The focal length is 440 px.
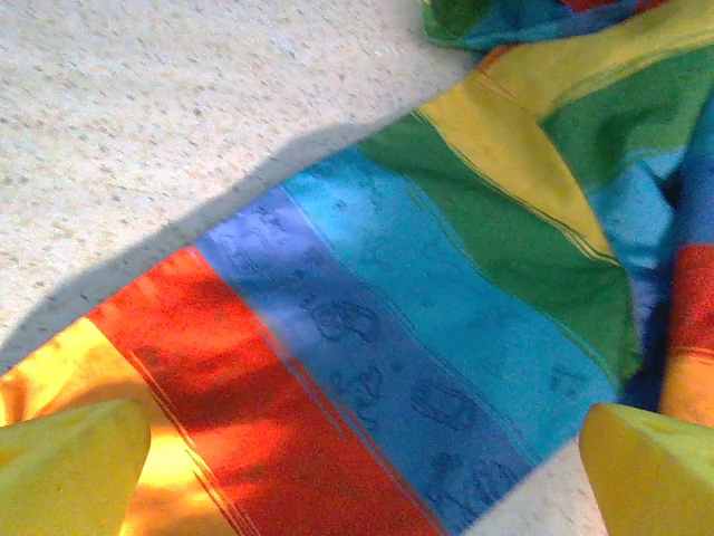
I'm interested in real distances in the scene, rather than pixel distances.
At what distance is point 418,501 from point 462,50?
29.2 centimetres

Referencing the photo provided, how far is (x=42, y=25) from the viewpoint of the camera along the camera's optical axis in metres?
0.261

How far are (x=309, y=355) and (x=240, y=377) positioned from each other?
32 mm

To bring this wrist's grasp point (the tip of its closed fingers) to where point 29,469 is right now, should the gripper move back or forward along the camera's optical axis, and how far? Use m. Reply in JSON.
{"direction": "back", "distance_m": 0.028}

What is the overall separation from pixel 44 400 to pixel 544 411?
0.708ft

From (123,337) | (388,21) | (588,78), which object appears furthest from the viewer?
(388,21)

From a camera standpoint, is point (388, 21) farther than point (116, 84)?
Yes

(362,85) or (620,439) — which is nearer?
(620,439)

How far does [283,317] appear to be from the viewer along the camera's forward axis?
0.676ft

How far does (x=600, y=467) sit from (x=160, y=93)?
275 mm

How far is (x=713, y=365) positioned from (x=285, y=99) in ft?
0.846

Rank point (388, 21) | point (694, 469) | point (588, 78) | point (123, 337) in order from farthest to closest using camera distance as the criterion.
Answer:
point (388, 21) > point (588, 78) > point (123, 337) > point (694, 469)

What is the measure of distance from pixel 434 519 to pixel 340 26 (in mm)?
305

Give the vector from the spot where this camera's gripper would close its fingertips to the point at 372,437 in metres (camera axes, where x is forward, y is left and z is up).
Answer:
(0.098, -0.005, -0.040)

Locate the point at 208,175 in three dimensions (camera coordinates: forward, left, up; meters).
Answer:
(0.236, 0.081, 0.050)

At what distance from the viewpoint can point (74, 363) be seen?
0.182 meters

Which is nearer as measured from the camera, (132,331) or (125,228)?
(132,331)

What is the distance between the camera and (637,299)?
0.220 metres

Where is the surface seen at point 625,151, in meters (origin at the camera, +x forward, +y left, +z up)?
(0.235, -0.147, 0.064)

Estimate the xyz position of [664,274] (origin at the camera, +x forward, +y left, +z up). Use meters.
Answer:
(0.220, -0.158, -0.003)

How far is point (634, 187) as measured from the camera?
0.232 meters

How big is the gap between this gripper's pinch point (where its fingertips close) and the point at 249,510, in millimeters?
108

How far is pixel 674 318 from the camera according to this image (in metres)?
0.199

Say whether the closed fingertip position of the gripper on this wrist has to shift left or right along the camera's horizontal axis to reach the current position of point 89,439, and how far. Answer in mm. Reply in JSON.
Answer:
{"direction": "left", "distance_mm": 49}

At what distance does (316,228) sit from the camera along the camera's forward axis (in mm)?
226

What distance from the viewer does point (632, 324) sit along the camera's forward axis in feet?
0.706

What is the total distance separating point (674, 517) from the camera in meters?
0.068
